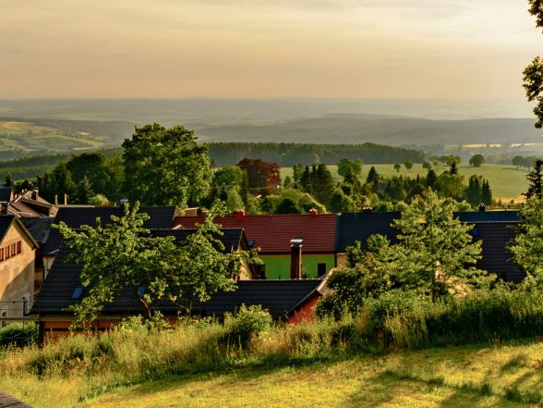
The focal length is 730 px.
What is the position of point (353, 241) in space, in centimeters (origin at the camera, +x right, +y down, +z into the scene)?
(730, 307, 6364)

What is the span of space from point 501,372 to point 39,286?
54.2 metres

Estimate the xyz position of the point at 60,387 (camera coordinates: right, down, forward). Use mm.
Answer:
(-3619, 3301, 15955)

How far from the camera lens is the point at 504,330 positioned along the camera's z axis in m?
17.1

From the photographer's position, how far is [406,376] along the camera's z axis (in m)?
14.6

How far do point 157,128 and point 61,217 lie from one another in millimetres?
21476

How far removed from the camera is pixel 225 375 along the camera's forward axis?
1636 cm

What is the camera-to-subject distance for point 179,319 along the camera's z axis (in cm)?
2482

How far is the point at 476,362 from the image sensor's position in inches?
590

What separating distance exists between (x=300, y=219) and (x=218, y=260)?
38.1m

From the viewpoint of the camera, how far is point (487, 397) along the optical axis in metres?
12.5

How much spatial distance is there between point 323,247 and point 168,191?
24.4 meters

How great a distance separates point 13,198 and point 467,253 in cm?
7293

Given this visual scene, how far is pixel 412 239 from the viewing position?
2758cm

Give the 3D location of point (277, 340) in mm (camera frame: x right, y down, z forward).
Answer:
(339, 3025, 17708)

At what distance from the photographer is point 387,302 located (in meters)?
18.6

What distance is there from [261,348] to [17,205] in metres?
73.8

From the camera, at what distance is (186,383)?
52.6 feet
